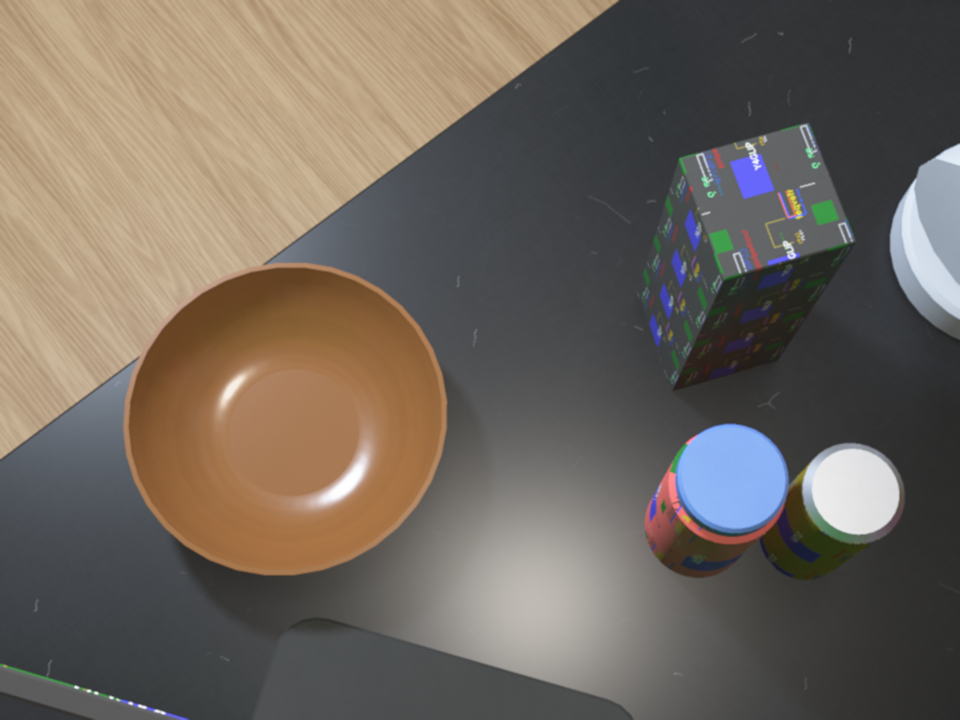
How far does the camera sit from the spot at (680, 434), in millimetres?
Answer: 928 millimeters
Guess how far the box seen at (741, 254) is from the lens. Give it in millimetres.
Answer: 744 millimeters
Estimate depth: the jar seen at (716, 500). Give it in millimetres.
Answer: 772 millimeters
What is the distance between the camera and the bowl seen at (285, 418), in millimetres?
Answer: 926 millimeters
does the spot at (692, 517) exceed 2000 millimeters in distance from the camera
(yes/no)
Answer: no
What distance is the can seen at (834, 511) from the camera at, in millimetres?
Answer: 778 millimeters
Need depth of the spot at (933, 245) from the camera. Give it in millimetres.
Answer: 909 millimeters
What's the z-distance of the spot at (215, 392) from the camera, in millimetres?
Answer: 928 millimeters
